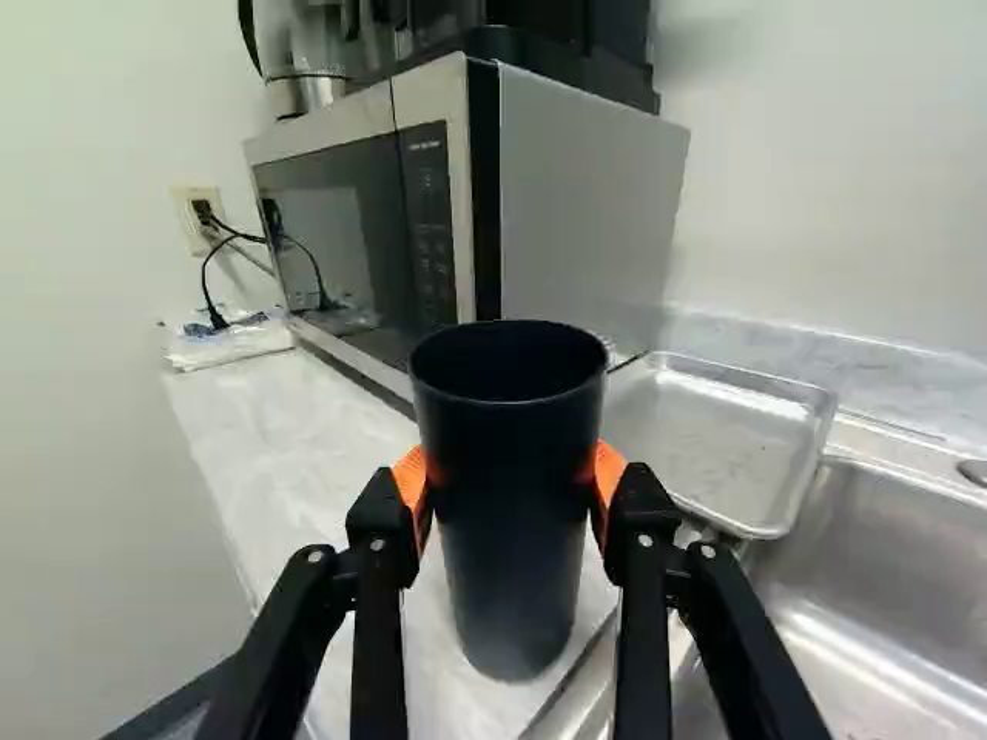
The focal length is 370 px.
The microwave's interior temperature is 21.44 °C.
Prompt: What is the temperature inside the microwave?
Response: The temperature inside the microwave is 21.44 °C.

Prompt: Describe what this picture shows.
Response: A gripper with orange pads holds a black cup over a kitchen counter, with a microwave behind it and a metal tray and sink to the right.

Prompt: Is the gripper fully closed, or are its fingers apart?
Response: Apart, around an object

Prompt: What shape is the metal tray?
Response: The metal tray is rectangular with rounded corners.

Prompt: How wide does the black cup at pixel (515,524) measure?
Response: roughly 0.062 metres

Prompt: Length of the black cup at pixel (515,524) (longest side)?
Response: roughly 0.177 metres

